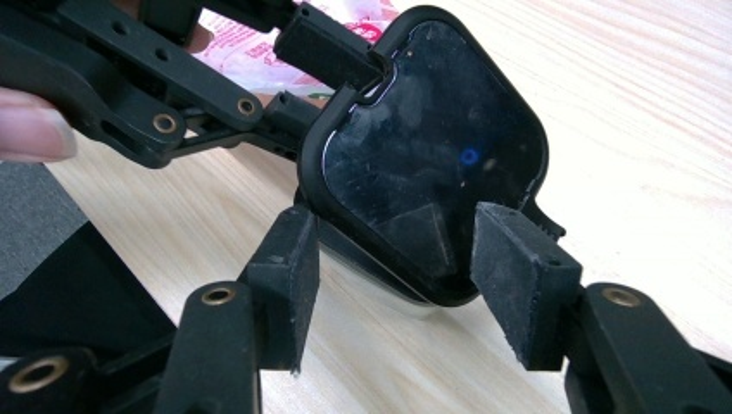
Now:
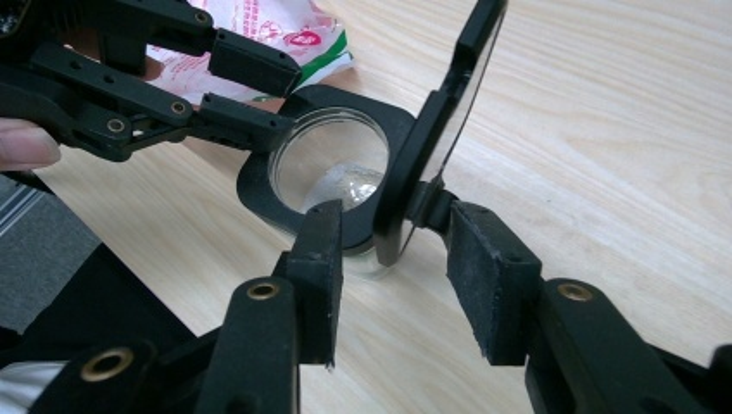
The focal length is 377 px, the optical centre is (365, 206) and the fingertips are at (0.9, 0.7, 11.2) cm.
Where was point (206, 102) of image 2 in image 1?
[281, 103]
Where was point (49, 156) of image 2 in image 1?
[60, 149]
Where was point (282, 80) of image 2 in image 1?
[361, 77]
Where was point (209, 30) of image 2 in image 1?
[288, 2]
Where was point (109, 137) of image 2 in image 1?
[154, 138]
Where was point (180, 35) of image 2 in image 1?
[250, 3]
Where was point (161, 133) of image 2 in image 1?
[218, 138]
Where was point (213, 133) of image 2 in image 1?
[279, 144]
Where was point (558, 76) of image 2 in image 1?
[634, 115]
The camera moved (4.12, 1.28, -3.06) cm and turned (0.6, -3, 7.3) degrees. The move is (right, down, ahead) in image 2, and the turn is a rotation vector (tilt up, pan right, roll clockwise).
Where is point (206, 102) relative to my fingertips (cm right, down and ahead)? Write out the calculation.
Match in image 1: (281, 103)
Lens distortion: small
With the camera's turn undone = (281, 103) rotated by (-0.6, 3, -7.3) degrees = (290, 118)
Shift in x = 290 - 206 = 84 px
Pixels from centre = 290 - 365 = -75 px
Depth = (focal length * move right - pixels from centre * move ahead) / shift = (377 * 4.12 - (-75) * (-3.06)) / 84 = (1553.24 - 229.5) / 84 = 1323.74 / 84 = 15.8 cm
Right of the camera = (x - centre x) * depth / focal length = (206 - 365) * 15.8 / 377 = -6.7 cm
Down from the camera = (y - centre y) * depth / focal length = (102 - 206) * 15.8 / 377 = -4.4 cm
From the fingertips = (right, down, depth) - fingertips = (-6.7, -4.4, 15.8) - (0.9, 0.7, 11.2) = (-7.6, -5.1, 4.6) cm
Between the fingers? no
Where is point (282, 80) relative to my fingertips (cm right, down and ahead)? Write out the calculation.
Match in image 1: (361, 77)
Lens distortion: small
With the camera's turn undone = (361, 77) rotated by (-0.6, 3, -7.3) degrees = (365, 82)
Shift in x = 365 - 282 = 83 px
Pixels from centre = 365 - 365 = 0 px
Depth = (focal length * move right - pixels from centre * move ahead) / shift = (377 * 4.12 - 0 * (-3.06)) / 83 = (1553.24 - 0) / 83 = 1553.24 / 83 = 18.7 cm
Right of the camera = (x - centre x) * depth / focal length = (282 - 365) * 18.7 / 377 = -4.1 cm
Down from the camera = (y - centre y) * depth / focal length = (80 - 206) * 18.7 / 377 = -6.2 cm
From the fingertips = (right, down, depth) - fingertips = (-4.1, -6.2, 18.7) - (0.9, 0.7, 11.2) = (-5.0, -6.9, 7.5) cm
Between the fingers? no
